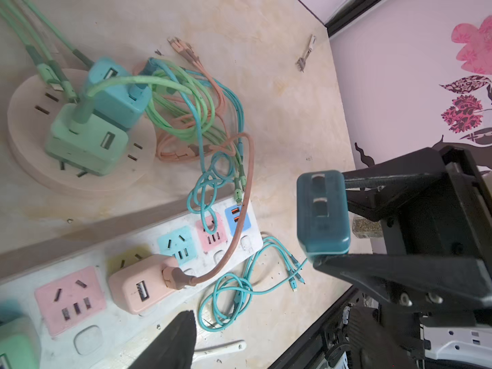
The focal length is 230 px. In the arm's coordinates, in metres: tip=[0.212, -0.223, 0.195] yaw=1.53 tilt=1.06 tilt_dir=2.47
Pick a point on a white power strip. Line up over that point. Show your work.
White power strip: pixel (6, 301)
Spot straight below the gripper: (158, 303)
Gap right in the picture ≈ -0.077 m
Gap up in the picture ≈ 0.005 m
Picture right, in the arm's axes = (cos(yaw), sin(yaw)) = (cos(1.53), sin(1.53)) = (0.041, 0.999)
Picture up, in the arm's axes = (-sin(yaw), cos(yaw)) = (-0.999, 0.041)
Move = gap right * picture right + gap up * picture up = -0.077 * (0.041, 0.999) + 0.005 * (-0.999, 0.041) = (-0.008, -0.077) m
Goal = tip + move = (0.212, -0.223) + (-0.008, -0.077) = (0.204, -0.300) m
Distance to move = sqrt((-0.008)^2 + (-0.077)^2) = 0.077 m
Lined up before the move (within 0.02 m)? 0.077 >= 0.02, so no
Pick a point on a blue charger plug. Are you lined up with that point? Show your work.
Blue charger plug: pixel (121, 102)
Spot straight below the gripper: (158, 303)
Gap right in the picture ≈ -0.049 m
Gap up in the picture ≈ 0.137 m
Picture right, in the arm's axes = (cos(yaw), sin(yaw)) = (cos(1.53), sin(1.53)) = (0.041, 0.999)
Picture up, in the arm's axes = (-sin(yaw), cos(yaw)) = (-0.999, 0.041)
Move = gap right * picture right + gap up * picture up = -0.049 * (0.041, 0.999) + 0.137 * (-0.999, 0.041) = (-0.139, -0.043) m
Goal = tip + move = (0.212, -0.223) + (-0.139, -0.043) = (0.073, -0.266) m
Distance to move = sqrt((-0.139)^2 + (-0.043)^2) = 0.145 m
Lined up (within 0.02 m)? 0.145 >= 0.02, so no
